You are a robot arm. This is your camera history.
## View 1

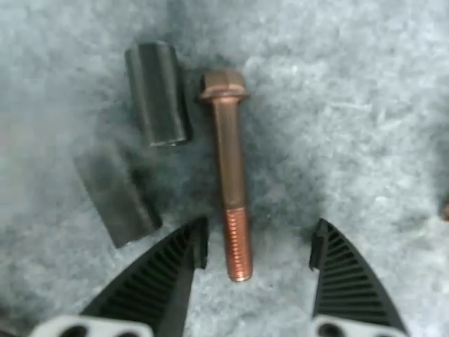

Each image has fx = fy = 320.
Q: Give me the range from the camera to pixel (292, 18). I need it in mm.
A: 120 mm
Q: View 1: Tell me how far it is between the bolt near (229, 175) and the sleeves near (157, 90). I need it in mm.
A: 37 mm
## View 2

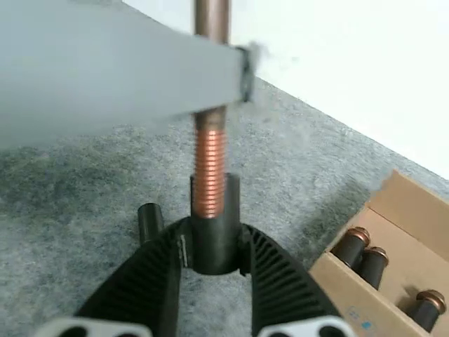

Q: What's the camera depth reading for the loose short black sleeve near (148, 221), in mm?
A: 227 mm
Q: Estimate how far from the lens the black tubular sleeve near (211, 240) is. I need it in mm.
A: 106 mm
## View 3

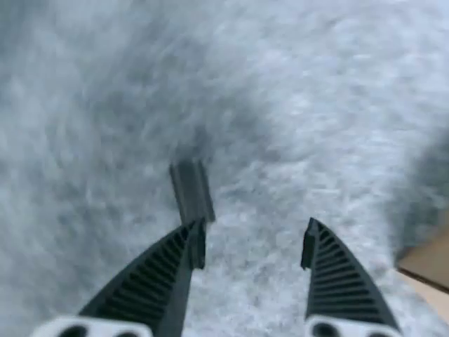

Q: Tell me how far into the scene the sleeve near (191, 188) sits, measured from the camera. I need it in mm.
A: 157 mm
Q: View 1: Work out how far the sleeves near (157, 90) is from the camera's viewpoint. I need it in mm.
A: 105 mm
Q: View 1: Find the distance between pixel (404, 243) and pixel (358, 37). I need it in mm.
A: 81 mm
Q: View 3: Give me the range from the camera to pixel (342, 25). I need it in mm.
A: 181 mm
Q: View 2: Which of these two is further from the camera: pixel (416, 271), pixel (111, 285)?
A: pixel (416, 271)
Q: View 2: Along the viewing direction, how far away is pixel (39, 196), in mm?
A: 235 mm
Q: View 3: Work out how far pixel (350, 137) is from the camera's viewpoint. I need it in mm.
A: 174 mm
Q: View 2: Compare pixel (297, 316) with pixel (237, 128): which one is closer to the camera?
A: pixel (297, 316)
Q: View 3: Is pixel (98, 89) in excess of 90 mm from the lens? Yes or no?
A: yes
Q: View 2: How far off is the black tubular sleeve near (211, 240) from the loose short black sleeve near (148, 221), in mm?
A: 133 mm
